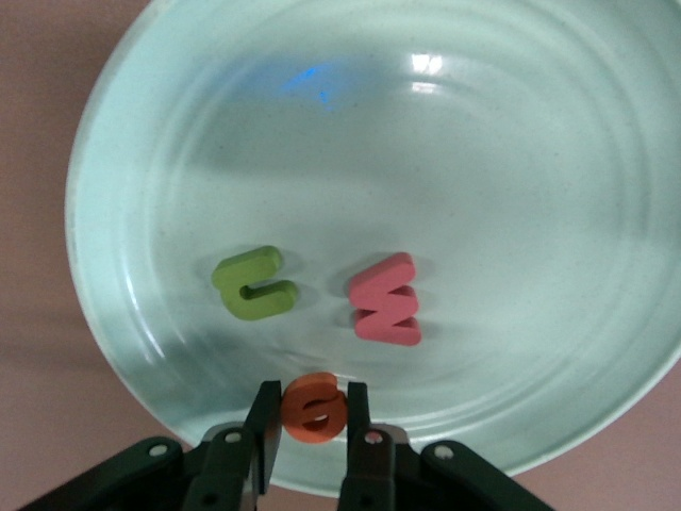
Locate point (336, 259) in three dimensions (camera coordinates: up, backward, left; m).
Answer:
(-0.001, -0.144, 0.002)

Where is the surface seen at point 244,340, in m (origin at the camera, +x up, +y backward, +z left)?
(-0.031, -0.156, 0.038)

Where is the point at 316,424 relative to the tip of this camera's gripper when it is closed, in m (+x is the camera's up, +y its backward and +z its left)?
(-0.002, 0.012, -0.001)

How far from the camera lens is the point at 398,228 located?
140 millimetres

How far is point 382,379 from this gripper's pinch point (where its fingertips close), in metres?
0.029

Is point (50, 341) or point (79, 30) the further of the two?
point (50, 341)

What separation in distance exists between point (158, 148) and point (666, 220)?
0.156 m

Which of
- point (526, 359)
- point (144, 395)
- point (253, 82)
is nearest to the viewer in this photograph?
point (253, 82)

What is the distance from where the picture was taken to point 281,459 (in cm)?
16.8

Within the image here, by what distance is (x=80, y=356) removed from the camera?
6.53 inches

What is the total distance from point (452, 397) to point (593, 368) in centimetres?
5.4

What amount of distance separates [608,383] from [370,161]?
0.120 m

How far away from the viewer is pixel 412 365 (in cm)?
16.5

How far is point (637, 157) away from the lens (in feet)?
0.408

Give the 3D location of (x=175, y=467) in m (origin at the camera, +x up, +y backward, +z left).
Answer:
(-0.056, -0.108, 0.044)

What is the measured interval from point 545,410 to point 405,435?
6.9cm

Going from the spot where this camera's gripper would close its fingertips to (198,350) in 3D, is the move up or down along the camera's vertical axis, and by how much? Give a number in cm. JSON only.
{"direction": "up", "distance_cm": 2.5}

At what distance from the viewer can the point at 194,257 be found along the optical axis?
14.0 cm

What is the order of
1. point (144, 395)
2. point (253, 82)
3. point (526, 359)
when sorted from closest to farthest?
point (253, 82) → point (144, 395) → point (526, 359)

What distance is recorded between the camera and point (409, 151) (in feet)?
0.422

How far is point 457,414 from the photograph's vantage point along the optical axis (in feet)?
0.564

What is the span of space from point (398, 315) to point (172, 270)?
0.080 meters

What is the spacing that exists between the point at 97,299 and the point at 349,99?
9.8 cm

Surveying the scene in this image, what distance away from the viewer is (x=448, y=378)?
0.550 feet

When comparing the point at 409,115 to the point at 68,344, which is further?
the point at 68,344

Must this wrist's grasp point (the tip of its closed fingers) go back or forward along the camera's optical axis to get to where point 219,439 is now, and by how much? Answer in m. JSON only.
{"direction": "back", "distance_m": 0.047}

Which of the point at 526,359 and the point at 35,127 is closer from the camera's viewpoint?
the point at 35,127
